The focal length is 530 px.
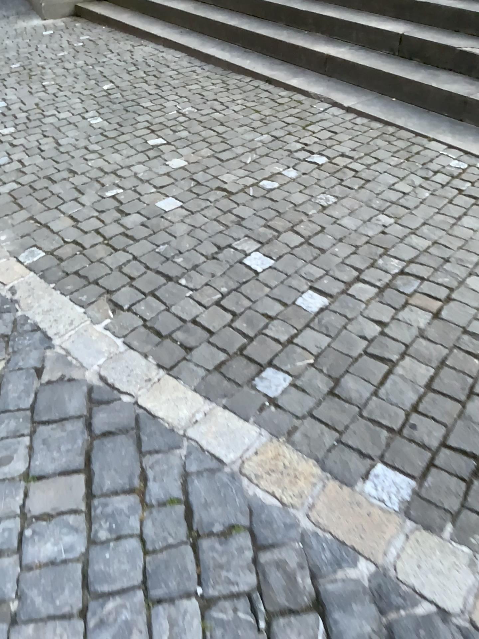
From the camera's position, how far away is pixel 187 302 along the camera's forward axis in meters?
2.03

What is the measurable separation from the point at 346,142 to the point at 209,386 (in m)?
1.98

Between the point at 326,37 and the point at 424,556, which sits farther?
the point at 326,37

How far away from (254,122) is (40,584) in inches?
115

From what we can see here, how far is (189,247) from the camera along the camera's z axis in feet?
7.59

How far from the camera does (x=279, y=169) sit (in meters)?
2.86

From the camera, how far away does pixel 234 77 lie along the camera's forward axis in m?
4.16

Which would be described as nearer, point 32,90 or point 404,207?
point 404,207

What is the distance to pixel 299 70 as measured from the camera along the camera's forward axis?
402 cm

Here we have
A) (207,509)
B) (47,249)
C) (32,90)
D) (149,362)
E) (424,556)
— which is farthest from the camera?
(32,90)

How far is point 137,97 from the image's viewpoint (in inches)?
155

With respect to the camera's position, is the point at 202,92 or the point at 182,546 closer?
the point at 182,546

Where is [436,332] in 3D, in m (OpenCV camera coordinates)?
(0.68, 0.07, 1.84)

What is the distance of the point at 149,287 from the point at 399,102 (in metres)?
2.29

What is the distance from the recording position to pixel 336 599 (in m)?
1.21

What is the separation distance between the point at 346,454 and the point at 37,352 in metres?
1.10

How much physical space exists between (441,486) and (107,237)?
171 centimetres

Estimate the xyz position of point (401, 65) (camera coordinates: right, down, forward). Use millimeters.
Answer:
(1102, -1671, 3602)

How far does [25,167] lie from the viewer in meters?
3.09

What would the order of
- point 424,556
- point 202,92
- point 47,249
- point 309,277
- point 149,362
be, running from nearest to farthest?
point 424,556
point 149,362
point 309,277
point 47,249
point 202,92

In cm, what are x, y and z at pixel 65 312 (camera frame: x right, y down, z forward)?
(-66, 0, 203)

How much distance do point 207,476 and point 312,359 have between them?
0.54m

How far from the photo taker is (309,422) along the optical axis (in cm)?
159
